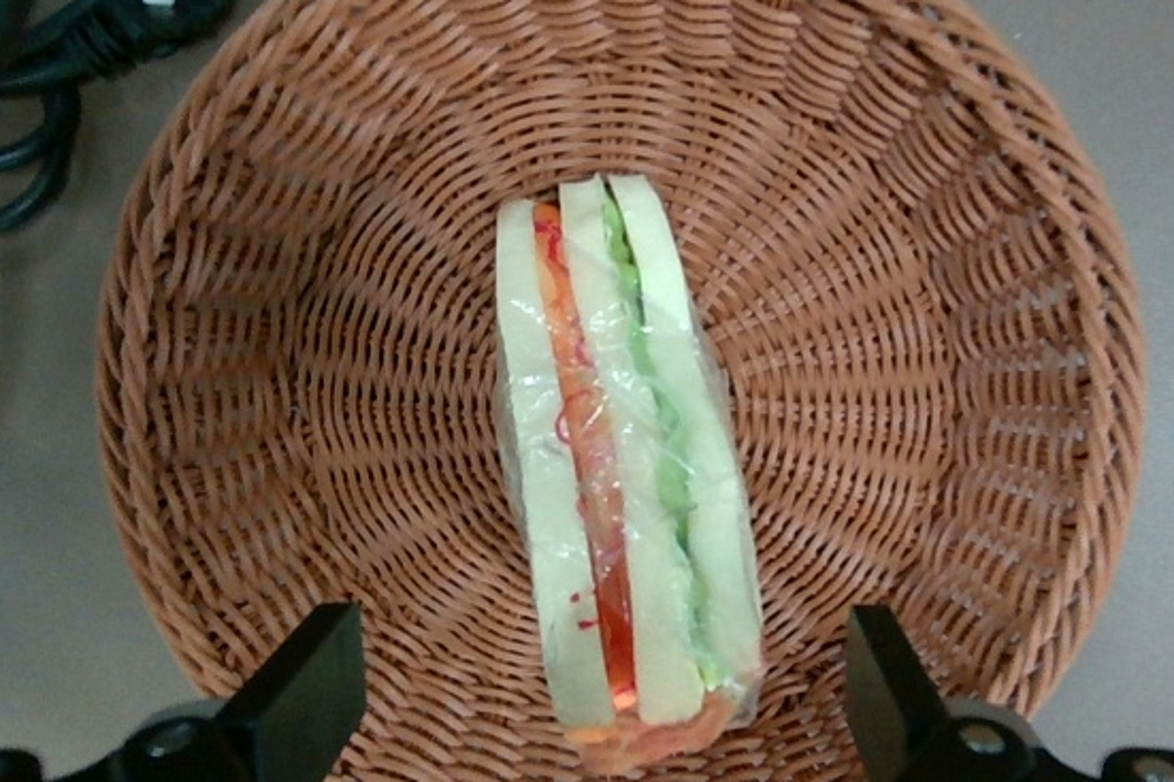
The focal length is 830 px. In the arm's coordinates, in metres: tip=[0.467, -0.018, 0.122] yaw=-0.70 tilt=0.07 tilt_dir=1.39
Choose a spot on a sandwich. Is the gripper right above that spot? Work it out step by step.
Sandwich: pixel (616, 442)
Going straight down, the gripper lands at: (613, 611)
Error right in the picture ≈ -0.002 m
Error up in the picture ≈ 0.030 m
Picture right, in the arm's axes = (cos(yaw), sin(yaw)) = (cos(-0.70), sin(-0.70)) = (0.765, -0.644)
Picture up, in the arm's axes = (-sin(yaw), cos(yaw)) = (0.644, 0.765)
Move = error right × picture right + error up × picture up = -0.002 × (0.765, -0.644) + 0.030 × (0.644, 0.765) = (0.018, 0.024) m
Goal = tip + move = (0.467, -0.018) + (0.018, 0.024) = (0.485, 0.006) m
Distance to move = √(0.018² + 0.024²) = 0.030 m
Lined up (within 0.02 m)? 0.030 ≥ 0.02, so no
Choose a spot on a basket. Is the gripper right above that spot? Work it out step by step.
Basket: pixel (906, 254)
Going straight down, the gripper lands at: (613, 611)
Error right in the picture ≈ 0.083 m
Error up in the picture ≈ 0.074 m
Picture right, in the arm's axes = (cos(yaw), sin(yaw)) = (cos(-0.70), sin(-0.70)) = (0.765, -0.644)
Picture up, in the arm's axes = (-sin(yaw), cos(yaw)) = (0.644, 0.765)
Move = error right × picture right + error up × picture up = 0.083 × (0.765, -0.644) + 0.074 × (0.644, 0.765) = (0.111, 0.003) m
Goal = tip + move = (0.467, -0.018) + (0.111, 0.003) = (0.578, -0.015) m
Distance to move = √(0.111² + 0.003²) = 0.111 m
Lined up (within 0.02 m)? 0.111 ≥ 0.02, so no
